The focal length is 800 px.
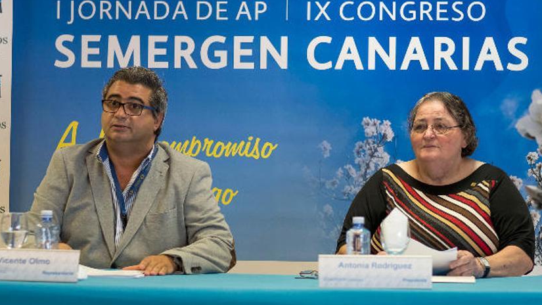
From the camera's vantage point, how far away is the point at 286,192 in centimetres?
461

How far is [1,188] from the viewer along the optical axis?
4.64m

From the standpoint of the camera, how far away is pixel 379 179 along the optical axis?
3326 millimetres

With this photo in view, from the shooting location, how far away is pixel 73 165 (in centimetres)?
308

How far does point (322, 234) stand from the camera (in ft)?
15.1

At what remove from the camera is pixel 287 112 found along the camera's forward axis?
4621mm

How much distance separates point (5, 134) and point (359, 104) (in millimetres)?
2047

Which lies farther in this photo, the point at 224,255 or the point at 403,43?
the point at 403,43

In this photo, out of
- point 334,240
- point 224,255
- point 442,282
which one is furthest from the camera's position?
point 334,240

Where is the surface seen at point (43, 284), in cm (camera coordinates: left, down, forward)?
(58, 34, 204)

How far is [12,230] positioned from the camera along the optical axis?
7.62 feet

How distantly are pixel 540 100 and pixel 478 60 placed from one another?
406 mm

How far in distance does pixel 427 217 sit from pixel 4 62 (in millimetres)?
2739

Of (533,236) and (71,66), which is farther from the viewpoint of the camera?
(71,66)

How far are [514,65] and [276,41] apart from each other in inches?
53.1

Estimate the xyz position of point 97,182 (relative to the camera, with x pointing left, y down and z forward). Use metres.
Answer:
(0.66, 0.11, 3.05)

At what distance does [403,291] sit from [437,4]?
2.98m

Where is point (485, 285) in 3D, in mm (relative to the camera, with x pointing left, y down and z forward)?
(-578, 358, 2170)

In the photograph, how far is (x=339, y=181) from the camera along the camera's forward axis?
15.0 ft

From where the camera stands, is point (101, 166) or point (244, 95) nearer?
point (101, 166)

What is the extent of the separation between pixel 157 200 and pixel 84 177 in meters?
0.30

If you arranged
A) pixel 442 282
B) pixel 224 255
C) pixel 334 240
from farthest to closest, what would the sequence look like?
pixel 334 240 → pixel 224 255 → pixel 442 282

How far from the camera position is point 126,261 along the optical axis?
2.93m
